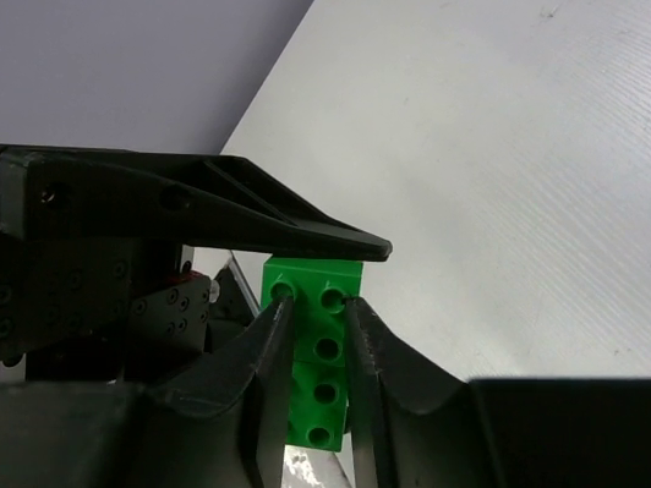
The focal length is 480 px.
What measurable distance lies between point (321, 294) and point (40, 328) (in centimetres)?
8.5

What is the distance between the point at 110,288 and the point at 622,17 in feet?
1.274

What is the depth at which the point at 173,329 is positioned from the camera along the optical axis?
0.640ft

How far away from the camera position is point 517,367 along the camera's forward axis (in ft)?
1.199

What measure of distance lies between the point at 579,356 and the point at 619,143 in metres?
0.152

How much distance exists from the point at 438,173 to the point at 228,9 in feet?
1.185

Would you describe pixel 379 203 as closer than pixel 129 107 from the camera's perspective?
Yes

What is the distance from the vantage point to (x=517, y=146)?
0.389m

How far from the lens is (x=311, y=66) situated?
579 mm

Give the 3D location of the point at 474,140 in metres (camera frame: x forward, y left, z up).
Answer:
(0.417, -0.128, 0.090)

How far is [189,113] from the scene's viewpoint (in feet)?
2.208

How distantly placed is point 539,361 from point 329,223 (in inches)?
9.99

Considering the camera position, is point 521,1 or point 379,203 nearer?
point 521,1

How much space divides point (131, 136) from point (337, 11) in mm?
323

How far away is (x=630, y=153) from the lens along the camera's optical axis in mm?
333

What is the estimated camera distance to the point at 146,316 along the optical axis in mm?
180

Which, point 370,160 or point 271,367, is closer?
point 271,367

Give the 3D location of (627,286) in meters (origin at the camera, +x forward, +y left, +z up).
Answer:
(0.324, -0.202, -0.029)

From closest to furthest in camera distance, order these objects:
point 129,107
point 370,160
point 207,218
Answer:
point 207,218 → point 370,160 → point 129,107

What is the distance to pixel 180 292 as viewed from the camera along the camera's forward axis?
0.642ft

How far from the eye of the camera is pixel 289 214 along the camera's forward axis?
0.177 m

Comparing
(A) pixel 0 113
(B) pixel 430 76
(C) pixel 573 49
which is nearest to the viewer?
(C) pixel 573 49

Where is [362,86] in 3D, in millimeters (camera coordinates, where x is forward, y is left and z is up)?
(516, -40, 170)
